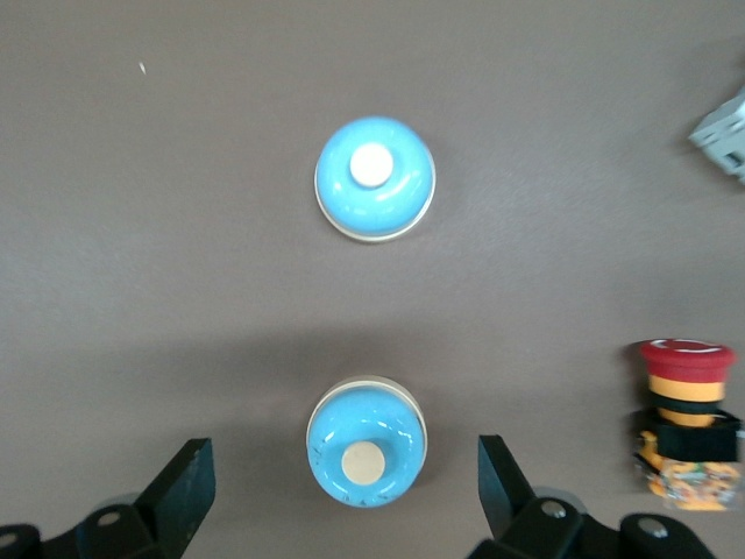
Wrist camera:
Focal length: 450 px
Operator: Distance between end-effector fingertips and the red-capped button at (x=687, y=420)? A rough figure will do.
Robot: Around 17 centimetres to the red-capped button at (x=687, y=420).
